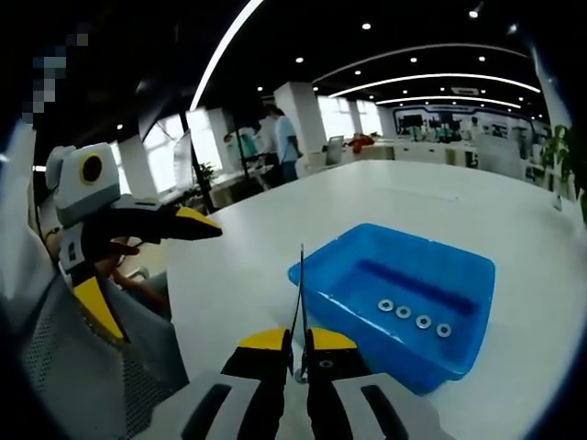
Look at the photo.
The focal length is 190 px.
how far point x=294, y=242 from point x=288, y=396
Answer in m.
0.250 m
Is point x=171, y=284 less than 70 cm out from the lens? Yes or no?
yes
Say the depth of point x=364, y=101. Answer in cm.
464.5 cm
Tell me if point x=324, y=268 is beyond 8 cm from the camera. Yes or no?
yes
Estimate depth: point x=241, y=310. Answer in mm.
210 mm
